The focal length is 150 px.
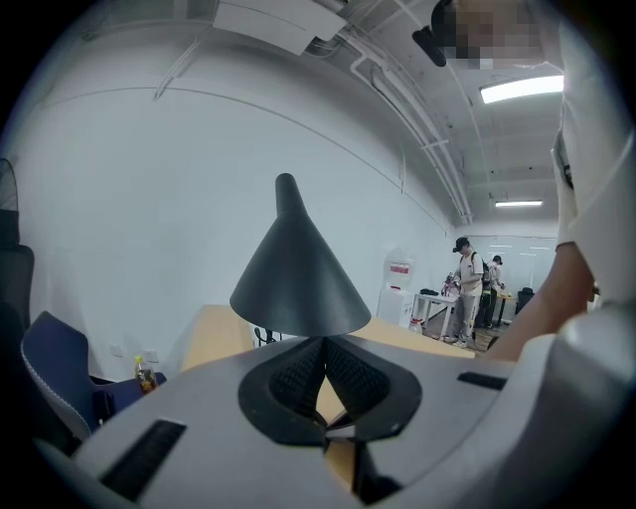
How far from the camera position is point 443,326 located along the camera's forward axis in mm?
1597

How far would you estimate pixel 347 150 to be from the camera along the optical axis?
1233mm

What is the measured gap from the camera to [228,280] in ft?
2.612

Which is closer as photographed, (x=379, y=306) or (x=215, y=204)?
(x=215, y=204)

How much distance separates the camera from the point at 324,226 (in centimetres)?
114.0

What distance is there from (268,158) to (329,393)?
121.6 centimetres

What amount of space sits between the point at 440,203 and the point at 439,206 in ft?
0.502

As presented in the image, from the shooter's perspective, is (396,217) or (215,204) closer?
(215,204)

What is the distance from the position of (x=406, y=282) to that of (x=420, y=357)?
162.5cm

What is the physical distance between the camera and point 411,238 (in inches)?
76.96

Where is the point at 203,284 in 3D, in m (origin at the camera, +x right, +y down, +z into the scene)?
(-0.661, 0.165, 0.718)

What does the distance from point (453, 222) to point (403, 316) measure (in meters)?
4.151

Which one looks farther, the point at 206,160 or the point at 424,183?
the point at 424,183

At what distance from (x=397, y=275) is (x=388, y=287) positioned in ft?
0.552

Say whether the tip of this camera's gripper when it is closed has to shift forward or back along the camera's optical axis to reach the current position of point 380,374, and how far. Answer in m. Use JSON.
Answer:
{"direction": "back", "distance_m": 0.053}

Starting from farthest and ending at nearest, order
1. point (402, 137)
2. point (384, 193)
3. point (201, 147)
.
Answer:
point (402, 137) > point (384, 193) > point (201, 147)

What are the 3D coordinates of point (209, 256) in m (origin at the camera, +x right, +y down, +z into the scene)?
(-0.624, 0.007, 0.734)

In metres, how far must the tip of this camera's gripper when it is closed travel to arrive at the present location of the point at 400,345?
0.668

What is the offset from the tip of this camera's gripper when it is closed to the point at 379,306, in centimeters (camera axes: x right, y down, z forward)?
(65.5, 51.8, 145.8)

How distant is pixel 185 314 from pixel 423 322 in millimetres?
3413

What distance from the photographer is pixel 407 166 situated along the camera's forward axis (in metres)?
1.886

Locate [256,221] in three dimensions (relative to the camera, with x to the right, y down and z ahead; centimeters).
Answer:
(-38.9, -21.4, 87.4)

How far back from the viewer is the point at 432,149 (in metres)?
1.502

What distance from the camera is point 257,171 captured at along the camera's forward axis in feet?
2.777

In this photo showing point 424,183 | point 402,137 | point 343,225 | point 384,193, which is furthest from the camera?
point 424,183

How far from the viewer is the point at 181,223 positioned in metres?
0.639

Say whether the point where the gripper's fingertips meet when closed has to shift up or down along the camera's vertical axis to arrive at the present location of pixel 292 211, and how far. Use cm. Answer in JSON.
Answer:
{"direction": "up", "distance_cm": 11.8}
